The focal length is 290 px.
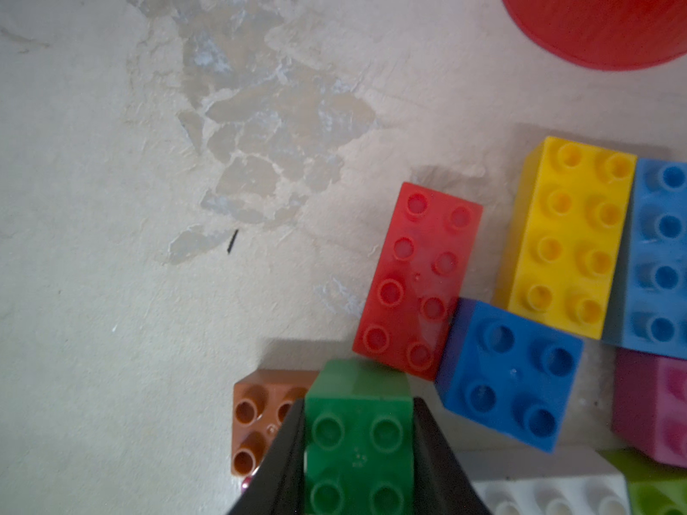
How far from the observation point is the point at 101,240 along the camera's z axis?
0.501 ft

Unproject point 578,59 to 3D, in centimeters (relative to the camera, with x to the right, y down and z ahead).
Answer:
(10.2, -8.0, 11.9)

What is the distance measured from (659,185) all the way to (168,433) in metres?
0.22

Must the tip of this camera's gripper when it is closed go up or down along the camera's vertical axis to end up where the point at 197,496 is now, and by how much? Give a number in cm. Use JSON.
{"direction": "down", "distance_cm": 4.9}

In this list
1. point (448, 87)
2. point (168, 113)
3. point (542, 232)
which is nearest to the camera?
point (542, 232)

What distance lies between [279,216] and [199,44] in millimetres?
97

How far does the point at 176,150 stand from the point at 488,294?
162 millimetres

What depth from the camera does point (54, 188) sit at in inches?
6.30

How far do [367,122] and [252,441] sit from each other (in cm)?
13.3

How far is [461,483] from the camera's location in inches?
2.43

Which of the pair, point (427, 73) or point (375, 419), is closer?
point (375, 419)

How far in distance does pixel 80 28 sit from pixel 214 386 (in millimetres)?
194

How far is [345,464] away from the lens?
8.2cm

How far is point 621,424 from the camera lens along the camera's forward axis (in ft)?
0.34

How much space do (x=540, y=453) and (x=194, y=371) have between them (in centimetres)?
15.0

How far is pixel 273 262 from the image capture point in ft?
0.45

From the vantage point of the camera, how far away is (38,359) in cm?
15.2

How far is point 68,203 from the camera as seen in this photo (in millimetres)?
158

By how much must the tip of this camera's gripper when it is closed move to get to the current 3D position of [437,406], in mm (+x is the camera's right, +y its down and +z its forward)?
(33, 9, 25)

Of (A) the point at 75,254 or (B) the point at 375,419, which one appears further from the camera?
(A) the point at 75,254

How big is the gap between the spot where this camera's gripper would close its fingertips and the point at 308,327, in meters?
0.05

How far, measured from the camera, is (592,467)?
0.10 m

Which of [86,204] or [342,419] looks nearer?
[342,419]

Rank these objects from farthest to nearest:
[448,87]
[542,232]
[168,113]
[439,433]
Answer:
[168,113], [448,87], [542,232], [439,433]

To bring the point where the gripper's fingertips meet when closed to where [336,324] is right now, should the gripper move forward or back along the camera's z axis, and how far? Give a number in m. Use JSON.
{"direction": "forward", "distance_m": 0.034}

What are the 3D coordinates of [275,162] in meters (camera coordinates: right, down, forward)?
(-0.032, -0.043, 0.141)

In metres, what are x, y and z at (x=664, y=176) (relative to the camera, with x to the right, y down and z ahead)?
(0.115, -0.027, 0.096)
